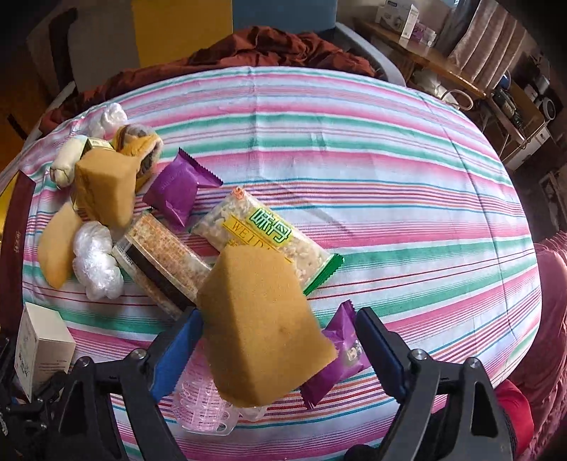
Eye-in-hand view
the tan sponge block located at [262, 326] depth estimate: 8.9 cm
depth at the pink hair roller located at [202, 401]: 10.4 cm
measured distance the rice cracker pack located at [262, 234] to the pink hair roller located at [202, 401]: 12.2 cm
the rice cracker pack located at [262, 234] z distance from camera: 15.7 cm
depth at the spot at pixel [181, 359]: 7.9 cm
the spot at pixel [193, 285]–the tan sponge block located at [262, 326] distance: 7.5 cm
the spot at pixel [171, 242] depth (from camera): 15.4 cm
the spot at pixel [310, 338] depth: 9.5 cm
